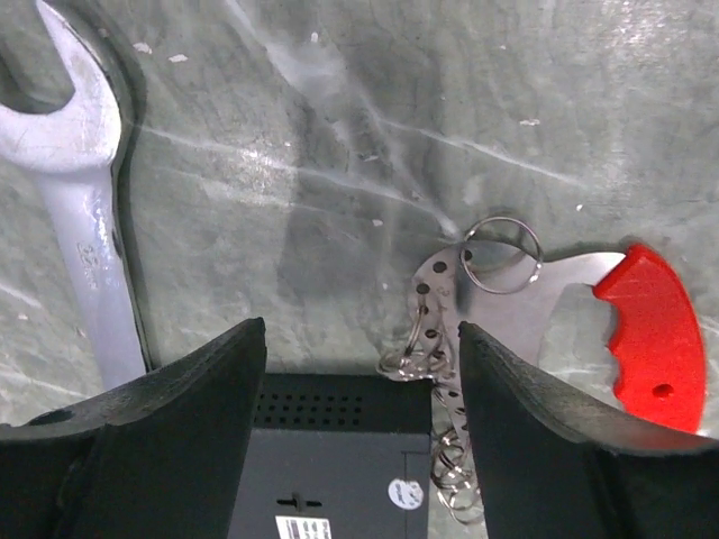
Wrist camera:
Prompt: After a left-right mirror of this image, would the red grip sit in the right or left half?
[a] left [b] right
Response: a

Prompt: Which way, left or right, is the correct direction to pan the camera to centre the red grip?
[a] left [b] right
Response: b

